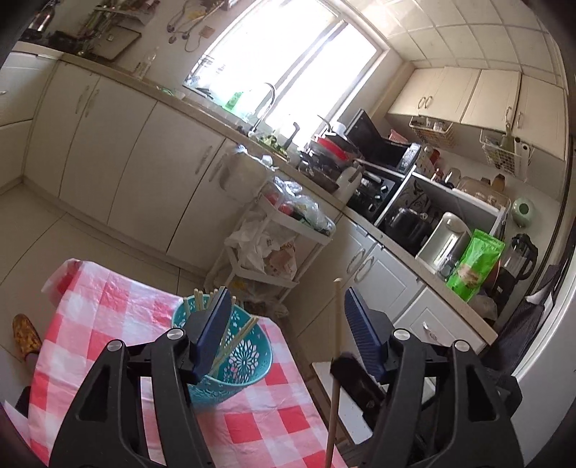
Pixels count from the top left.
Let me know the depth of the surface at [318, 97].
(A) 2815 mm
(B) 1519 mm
B
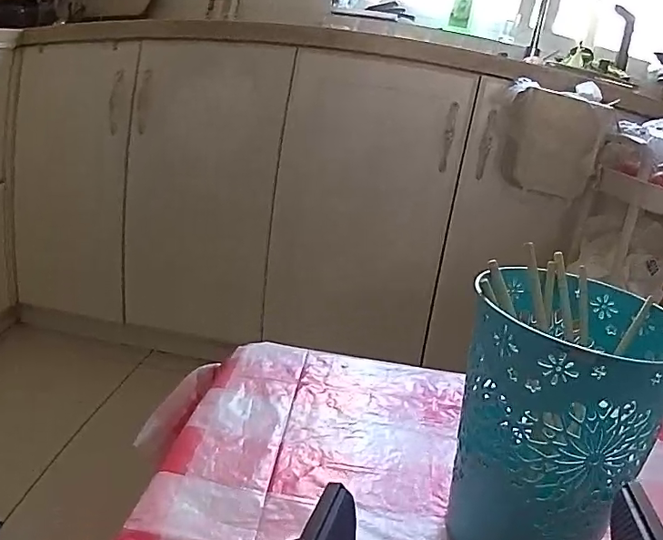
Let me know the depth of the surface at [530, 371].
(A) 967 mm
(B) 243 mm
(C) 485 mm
B
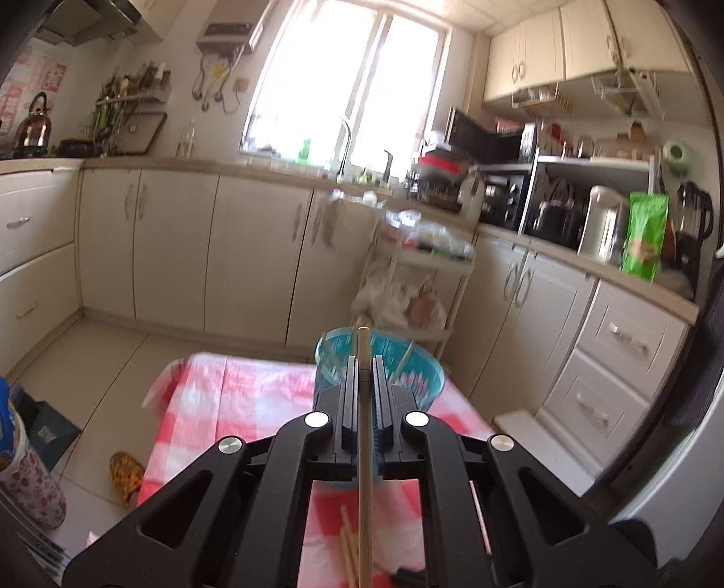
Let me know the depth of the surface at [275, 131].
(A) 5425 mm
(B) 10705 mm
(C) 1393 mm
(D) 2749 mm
C
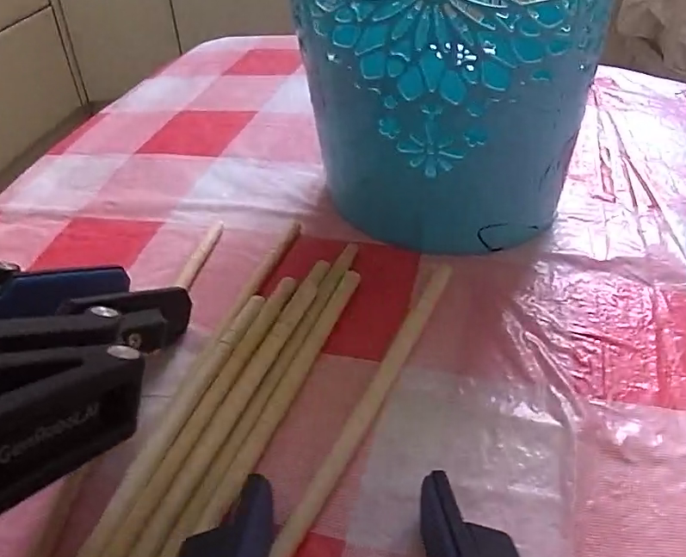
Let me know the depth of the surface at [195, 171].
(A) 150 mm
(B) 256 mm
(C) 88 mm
B
